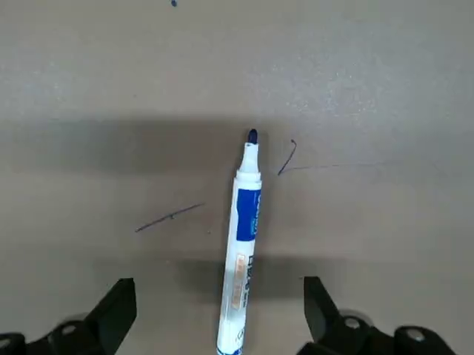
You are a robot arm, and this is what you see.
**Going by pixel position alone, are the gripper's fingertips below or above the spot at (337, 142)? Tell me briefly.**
The gripper's fingertips appear below the spot at (337, 142) in the photo.

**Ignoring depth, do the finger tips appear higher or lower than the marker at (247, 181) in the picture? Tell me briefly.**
The finger tips are lower in the picture.

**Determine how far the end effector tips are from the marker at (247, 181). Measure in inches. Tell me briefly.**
The Euclidean distance from the gripper fingertips to the marker at (247, 181) is 2.2 inches.

